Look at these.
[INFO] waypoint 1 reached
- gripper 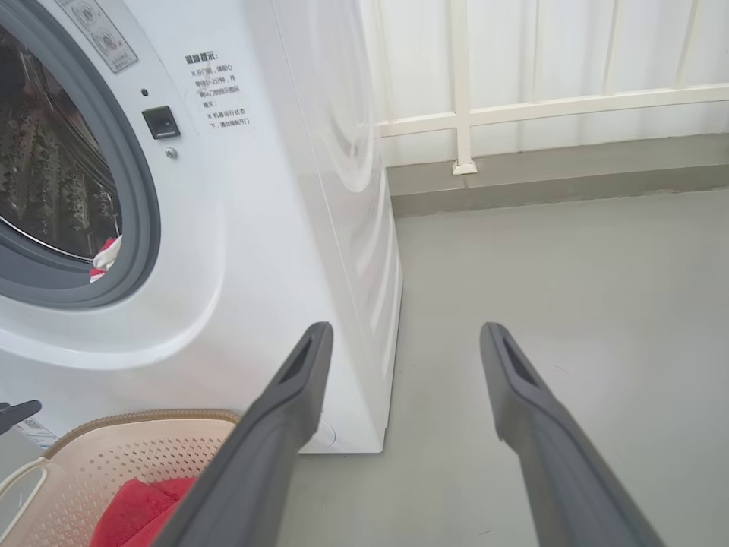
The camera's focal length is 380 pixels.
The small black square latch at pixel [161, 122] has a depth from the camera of 28 centimetres.
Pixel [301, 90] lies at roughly 29 centimetres from the camera.
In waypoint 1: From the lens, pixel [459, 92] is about 90 centimetres away.
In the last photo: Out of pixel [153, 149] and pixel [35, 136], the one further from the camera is pixel [35, 136].
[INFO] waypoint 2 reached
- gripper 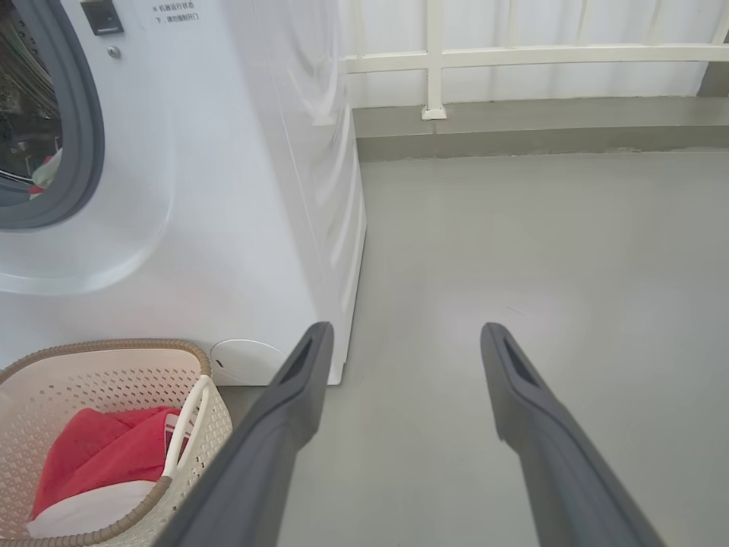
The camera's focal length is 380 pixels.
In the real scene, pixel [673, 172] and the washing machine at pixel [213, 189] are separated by 97 centimetres, point to point.
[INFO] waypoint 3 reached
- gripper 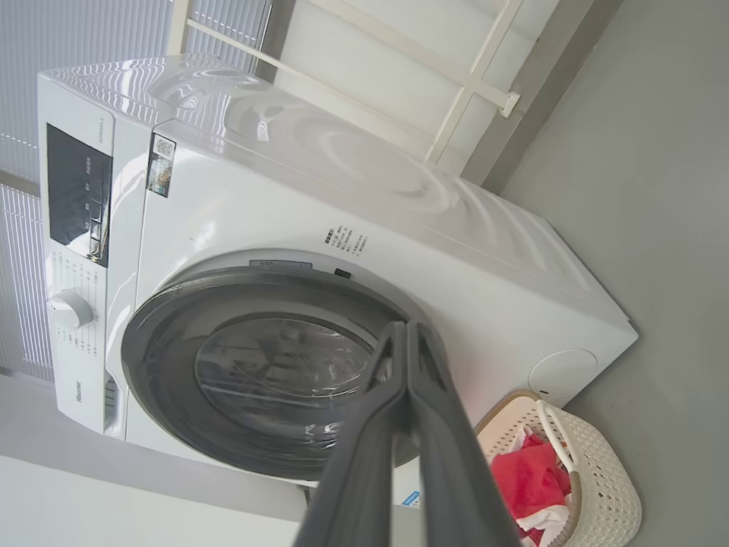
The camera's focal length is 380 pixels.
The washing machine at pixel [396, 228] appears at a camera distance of 43 centimetres.
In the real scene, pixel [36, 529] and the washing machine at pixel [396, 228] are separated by 203 centimetres, point to point.
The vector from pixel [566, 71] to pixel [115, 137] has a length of 102 centimetres.
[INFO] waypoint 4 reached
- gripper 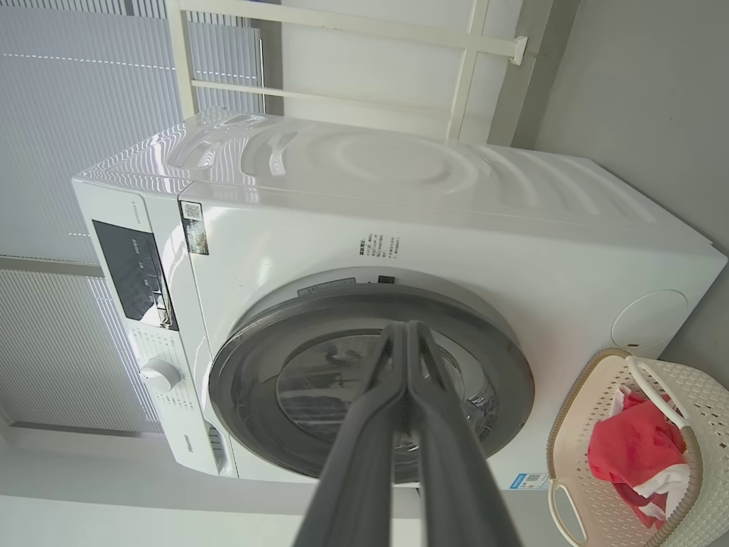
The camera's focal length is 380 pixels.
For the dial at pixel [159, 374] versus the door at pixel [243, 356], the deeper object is the dial.
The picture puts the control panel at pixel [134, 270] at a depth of 49 centimetres.
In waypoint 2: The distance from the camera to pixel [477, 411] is 46 centimetres.
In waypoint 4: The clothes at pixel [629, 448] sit 44 centimetres from the camera.
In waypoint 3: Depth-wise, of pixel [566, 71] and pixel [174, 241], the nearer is pixel [174, 241].
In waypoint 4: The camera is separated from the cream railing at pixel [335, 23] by 95 centimetres.
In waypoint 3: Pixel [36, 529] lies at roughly 151 centimetres from the camera.
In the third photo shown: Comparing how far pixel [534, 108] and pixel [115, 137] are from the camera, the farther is pixel [534, 108].
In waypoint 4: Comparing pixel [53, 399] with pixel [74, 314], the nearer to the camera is pixel [74, 314].
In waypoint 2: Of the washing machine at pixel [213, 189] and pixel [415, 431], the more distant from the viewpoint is pixel [415, 431].
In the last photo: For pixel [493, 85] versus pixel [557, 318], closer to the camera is pixel [557, 318].
